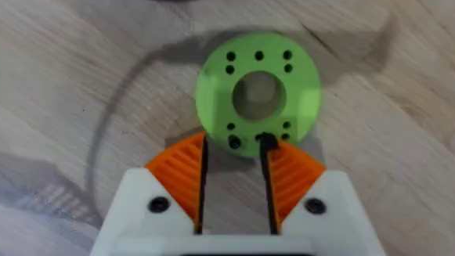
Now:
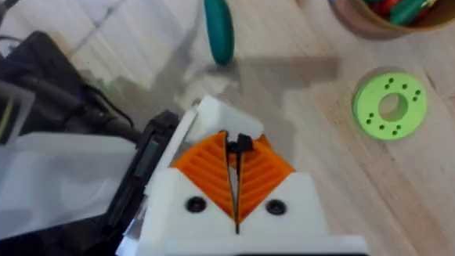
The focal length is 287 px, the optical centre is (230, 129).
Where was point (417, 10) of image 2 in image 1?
out of view
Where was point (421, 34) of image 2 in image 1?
out of view
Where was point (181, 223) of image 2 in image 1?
on the gripper
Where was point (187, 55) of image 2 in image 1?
out of view
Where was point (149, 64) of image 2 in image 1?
out of view
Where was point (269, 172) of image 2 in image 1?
on the gripper
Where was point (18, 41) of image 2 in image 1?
out of view
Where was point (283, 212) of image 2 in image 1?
on the gripper
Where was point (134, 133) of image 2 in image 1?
out of view
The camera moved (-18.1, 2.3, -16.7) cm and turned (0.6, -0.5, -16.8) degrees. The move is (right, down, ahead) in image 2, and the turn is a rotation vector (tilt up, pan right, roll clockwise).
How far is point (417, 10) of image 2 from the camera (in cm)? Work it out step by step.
Match in image 1: out of view, so can't triangulate
Depth by eye ≈ 28.5 cm
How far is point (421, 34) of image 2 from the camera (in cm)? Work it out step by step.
Match in image 1: out of view, so can't triangulate
Depth by eye ≈ 36.5 cm
